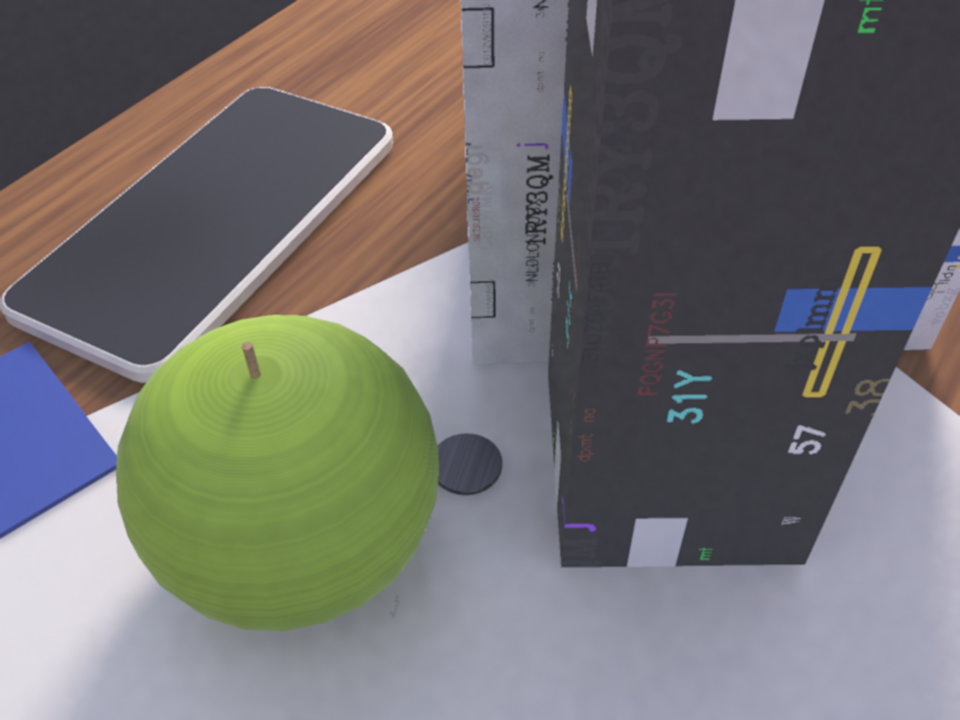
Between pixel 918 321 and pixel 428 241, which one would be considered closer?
pixel 918 321

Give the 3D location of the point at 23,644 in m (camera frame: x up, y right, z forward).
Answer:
(-0.077, -0.124, 0.265)

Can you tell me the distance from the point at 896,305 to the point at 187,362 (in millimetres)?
160

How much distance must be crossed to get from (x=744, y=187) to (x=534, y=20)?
86 millimetres

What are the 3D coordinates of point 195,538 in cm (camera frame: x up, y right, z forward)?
(-4.0, -6.4, 21.9)

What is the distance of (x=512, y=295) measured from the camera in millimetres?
306

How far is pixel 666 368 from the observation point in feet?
0.70

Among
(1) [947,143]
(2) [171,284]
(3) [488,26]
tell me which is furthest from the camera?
(2) [171,284]

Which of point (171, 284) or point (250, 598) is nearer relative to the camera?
point (250, 598)

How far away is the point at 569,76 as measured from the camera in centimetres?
22.8

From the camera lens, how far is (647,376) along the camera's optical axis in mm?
215

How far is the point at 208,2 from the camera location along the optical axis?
754mm

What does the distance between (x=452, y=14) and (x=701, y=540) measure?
1.048 ft

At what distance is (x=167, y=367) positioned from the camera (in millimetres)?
240

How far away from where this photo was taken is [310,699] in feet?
0.83

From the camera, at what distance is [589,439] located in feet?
0.76

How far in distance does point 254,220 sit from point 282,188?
21 millimetres
